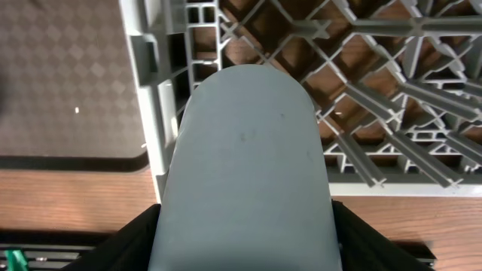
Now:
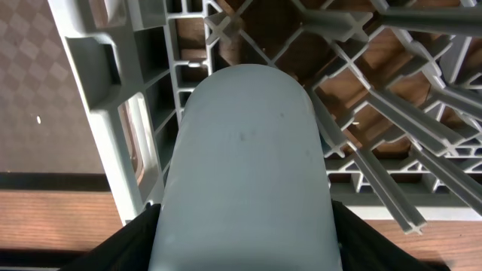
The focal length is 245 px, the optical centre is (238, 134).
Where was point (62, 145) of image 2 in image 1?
[94, 132]
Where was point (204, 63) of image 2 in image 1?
[215, 62]
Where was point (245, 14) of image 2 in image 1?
[247, 24]
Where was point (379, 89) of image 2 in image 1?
[355, 83]
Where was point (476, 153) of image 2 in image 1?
[437, 137]
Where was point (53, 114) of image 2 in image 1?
[89, 105]
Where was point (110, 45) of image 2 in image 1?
[152, 43]
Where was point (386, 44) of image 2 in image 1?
[359, 48]
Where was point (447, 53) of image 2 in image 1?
[406, 55]
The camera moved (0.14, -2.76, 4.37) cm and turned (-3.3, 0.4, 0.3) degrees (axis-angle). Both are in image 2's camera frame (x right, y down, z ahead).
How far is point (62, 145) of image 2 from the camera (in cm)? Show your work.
Same point in image 1: (94, 132)
Lens distortion: small
Without the rotation = (94, 132) rotated by (3.3, -0.4, -0.3) degrees = (91, 119)
Disparity in x = 91 − 62 = 29 px
Pixels from centre = 91 − 238 = -147 px
Depth = (focal length × move right − pixels from centre × move ahead) ÷ disparity = (245 × 0.14 − (-147) × 4.37) ÷ 29 = (34.3 − (-642.39)) ÷ 29 = 676.69 ÷ 29 = 23.3 cm
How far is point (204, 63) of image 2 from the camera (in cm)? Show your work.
Same point in image 1: (215, 62)
Lens distortion: small
Without the rotation = (215, 62) rotated by (3.3, -0.4, -0.3) degrees = (212, 46)
Disparity in y = 46 − 63 = -17 px
Pixels from centre = 46 − 134 = -88 px
Depth = (focal length × move down − pixels from centre × move ahead) ÷ disparity = (245 × (-2.76) − (-88) × 4.37) ÷ (-17) = (-676.2 − (-384.56)) ÷ (-17) = -291.64 ÷ (-17) = 17.2 cm
